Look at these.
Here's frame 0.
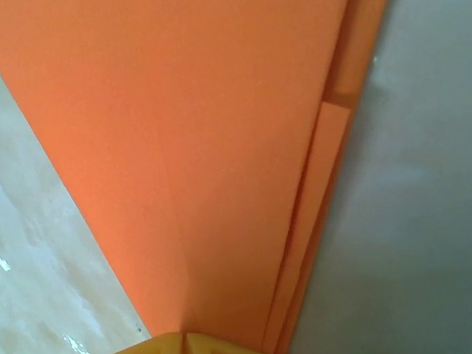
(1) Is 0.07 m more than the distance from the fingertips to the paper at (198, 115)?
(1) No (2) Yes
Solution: 2
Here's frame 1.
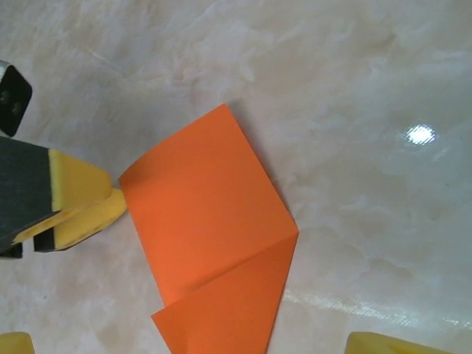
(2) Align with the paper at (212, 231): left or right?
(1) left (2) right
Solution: 2
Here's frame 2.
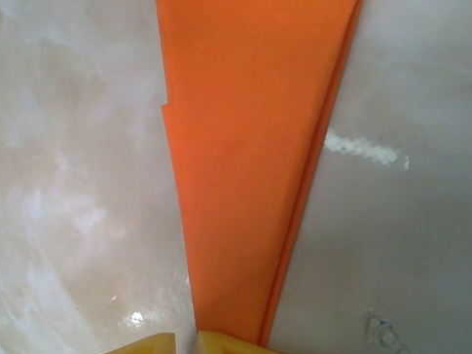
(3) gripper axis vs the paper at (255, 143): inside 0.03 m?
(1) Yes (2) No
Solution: 2
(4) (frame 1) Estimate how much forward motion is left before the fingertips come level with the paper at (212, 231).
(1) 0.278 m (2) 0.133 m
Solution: 2
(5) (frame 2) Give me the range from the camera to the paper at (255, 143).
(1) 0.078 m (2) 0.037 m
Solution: 1
